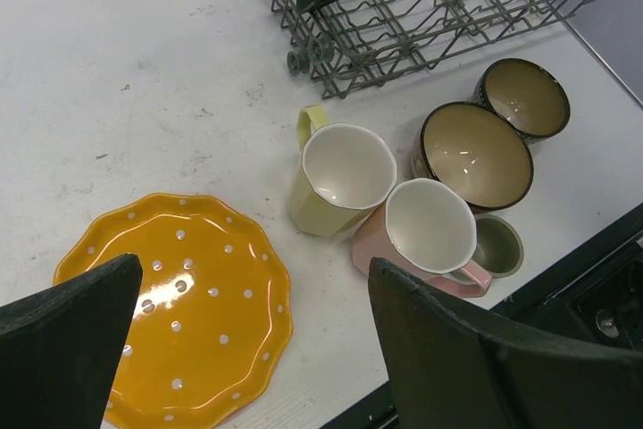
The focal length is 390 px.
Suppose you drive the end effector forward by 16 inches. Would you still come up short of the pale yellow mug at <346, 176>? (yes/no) no
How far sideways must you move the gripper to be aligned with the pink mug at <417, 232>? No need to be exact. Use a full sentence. In the left-right direction, the pink mug at <417, 232> is displaced from the claw by 6 inches right.
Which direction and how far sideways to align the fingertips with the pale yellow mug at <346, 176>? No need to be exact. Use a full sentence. Seen from the wrist camera, the pale yellow mug at <346, 176> is offset from the fingertips by 3 inches right.
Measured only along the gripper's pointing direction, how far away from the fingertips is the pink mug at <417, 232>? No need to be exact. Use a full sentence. Moving straight along its axis, the tool tip reaches the level of the pink mug at <417, 232> after 5 inches.
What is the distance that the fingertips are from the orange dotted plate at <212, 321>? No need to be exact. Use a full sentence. The orange dotted plate lies roughly 8 inches from the fingertips.
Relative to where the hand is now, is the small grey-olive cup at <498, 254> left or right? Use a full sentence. The side of the gripper that the small grey-olive cup at <498, 254> is on is the right.
